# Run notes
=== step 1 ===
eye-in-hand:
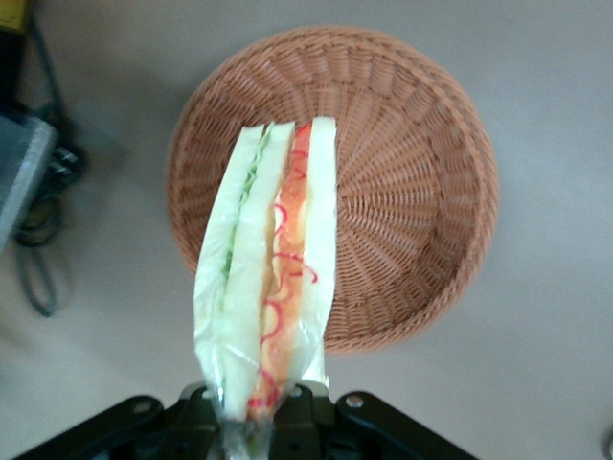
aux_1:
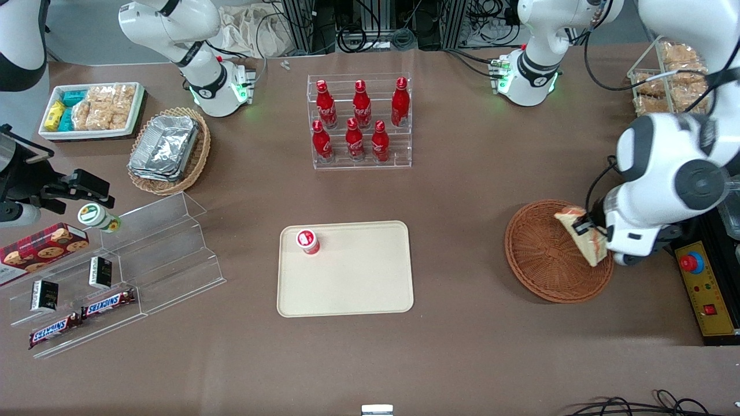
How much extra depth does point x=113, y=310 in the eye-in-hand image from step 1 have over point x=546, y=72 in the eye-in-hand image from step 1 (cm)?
14.3cm, approximately.
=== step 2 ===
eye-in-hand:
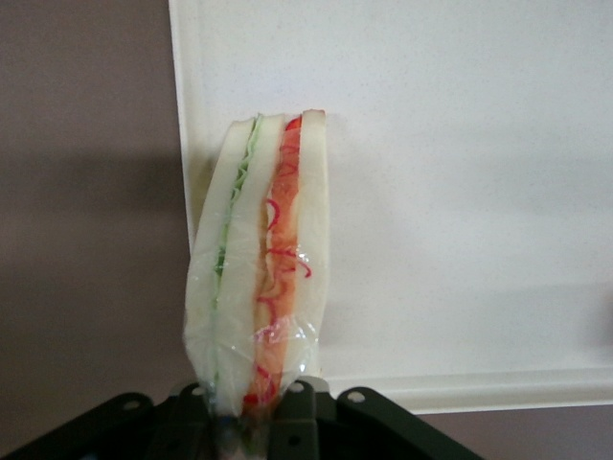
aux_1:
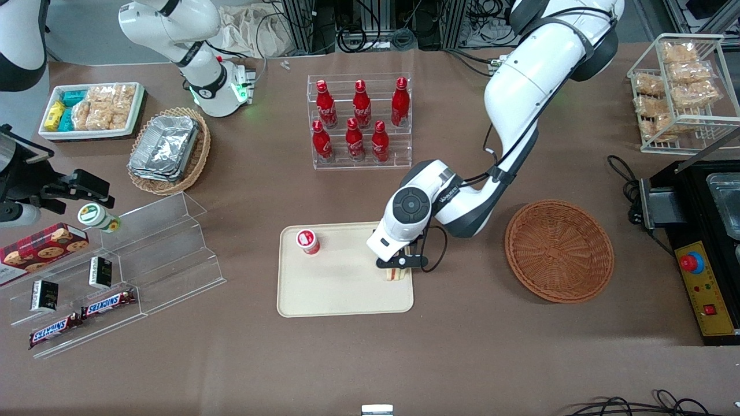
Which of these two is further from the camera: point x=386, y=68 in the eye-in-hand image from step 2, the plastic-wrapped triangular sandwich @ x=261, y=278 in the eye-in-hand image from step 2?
Point x=386, y=68 in the eye-in-hand image from step 2 is farther.
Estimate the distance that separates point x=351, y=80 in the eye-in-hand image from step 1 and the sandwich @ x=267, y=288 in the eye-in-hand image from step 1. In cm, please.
That's roughly 25.2cm.
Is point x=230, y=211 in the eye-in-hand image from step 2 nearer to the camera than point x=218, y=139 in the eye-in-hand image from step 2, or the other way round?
Point x=230, y=211 in the eye-in-hand image from step 2 is closest.
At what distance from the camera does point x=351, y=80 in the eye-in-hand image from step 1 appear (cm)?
32.9cm or so.
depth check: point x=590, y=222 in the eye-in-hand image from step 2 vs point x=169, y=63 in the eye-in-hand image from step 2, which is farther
I'd go with point x=590, y=222 in the eye-in-hand image from step 2.
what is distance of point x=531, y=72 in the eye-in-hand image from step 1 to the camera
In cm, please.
Point x=531, y=72 in the eye-in-hand image from step 1 sits about 32.3cm away.
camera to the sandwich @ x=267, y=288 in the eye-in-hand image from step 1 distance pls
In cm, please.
About 13.9cm from the camera.
